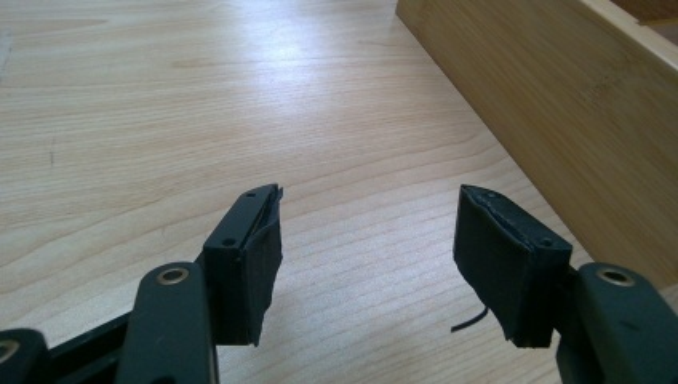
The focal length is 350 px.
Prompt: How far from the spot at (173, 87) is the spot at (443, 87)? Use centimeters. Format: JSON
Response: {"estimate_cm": 15.7}

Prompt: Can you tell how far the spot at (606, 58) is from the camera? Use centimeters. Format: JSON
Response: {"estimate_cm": 13.0}

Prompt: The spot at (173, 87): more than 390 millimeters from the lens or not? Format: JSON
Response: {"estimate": false}

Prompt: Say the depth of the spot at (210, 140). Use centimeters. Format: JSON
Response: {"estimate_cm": 17.0}

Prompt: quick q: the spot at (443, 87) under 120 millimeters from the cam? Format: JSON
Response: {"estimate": false}

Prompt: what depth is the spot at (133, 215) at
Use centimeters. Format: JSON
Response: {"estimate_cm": 14.3}

